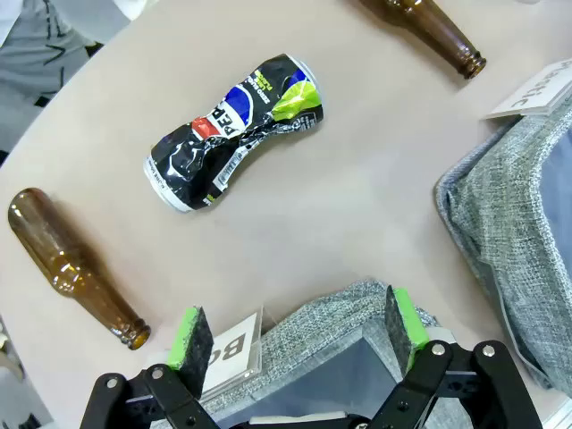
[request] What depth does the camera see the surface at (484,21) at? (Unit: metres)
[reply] Approx. 0.236 metres
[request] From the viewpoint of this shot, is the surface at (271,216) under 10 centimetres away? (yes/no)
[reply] No
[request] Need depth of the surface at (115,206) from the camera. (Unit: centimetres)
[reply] Approx. 26.9 centimetres
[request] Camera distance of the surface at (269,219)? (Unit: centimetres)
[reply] Approx. 24.8 centimetres
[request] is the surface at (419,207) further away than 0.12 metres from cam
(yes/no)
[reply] Yes
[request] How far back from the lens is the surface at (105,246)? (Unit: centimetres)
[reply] Approx. 26.7 centimetres
